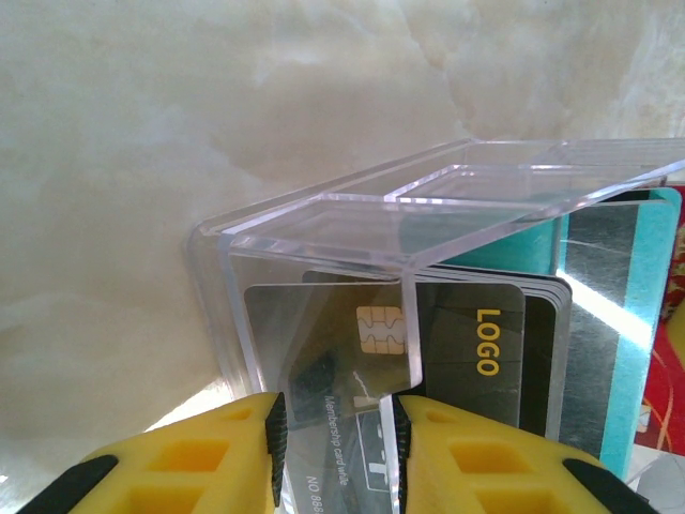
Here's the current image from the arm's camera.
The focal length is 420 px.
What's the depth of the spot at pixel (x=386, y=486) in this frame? About 3.8 inches.
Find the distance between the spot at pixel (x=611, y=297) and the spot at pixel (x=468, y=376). roughly 1.5 inches
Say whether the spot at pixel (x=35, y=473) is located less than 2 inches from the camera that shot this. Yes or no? no
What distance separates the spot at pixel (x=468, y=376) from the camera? Roughly 3.2 inches.
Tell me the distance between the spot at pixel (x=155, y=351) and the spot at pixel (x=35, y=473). The distance is about 1.2 inches.
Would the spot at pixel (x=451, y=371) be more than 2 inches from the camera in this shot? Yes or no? yes
